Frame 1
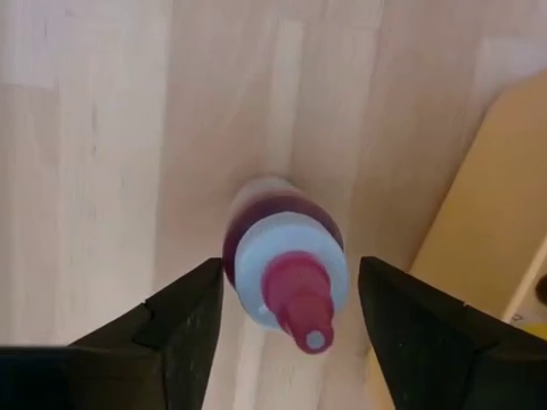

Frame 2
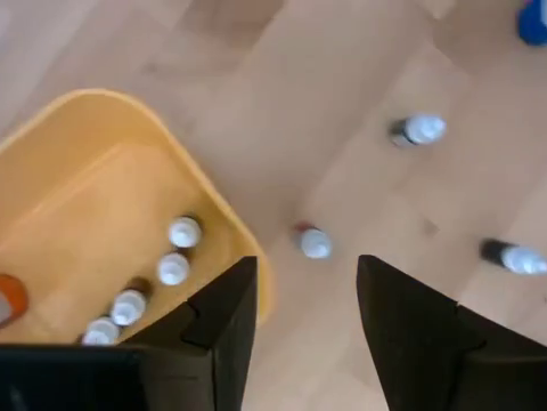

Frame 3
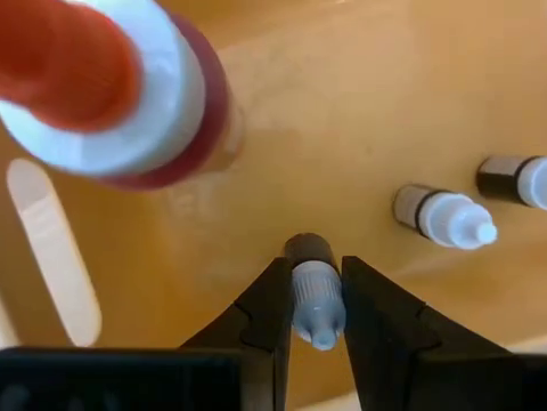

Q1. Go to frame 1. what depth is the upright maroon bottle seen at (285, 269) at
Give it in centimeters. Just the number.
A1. 7.7

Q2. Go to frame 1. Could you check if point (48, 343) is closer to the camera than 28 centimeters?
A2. yes

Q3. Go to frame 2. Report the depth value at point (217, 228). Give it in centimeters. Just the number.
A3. 24.9

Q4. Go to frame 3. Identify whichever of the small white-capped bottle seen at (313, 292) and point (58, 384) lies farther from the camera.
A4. small white-capped bottle seen at (313, 292)

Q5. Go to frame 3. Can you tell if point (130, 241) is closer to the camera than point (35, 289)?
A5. no

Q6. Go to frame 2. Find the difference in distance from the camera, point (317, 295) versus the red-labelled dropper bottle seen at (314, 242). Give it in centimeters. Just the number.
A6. 4.1

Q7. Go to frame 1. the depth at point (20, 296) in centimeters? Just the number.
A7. 17.5

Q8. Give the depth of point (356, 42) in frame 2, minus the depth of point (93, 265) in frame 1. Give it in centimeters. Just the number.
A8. 8.6

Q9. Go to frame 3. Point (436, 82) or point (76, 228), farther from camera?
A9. point (436, 82)

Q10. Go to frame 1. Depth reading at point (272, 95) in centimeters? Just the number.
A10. 17.0

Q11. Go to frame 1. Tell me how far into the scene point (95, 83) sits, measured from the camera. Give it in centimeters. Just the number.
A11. 16.4

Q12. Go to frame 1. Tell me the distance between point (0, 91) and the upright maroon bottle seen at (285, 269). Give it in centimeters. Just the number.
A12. 16.4

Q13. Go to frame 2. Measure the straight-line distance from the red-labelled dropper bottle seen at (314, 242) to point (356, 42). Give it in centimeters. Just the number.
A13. 14.5

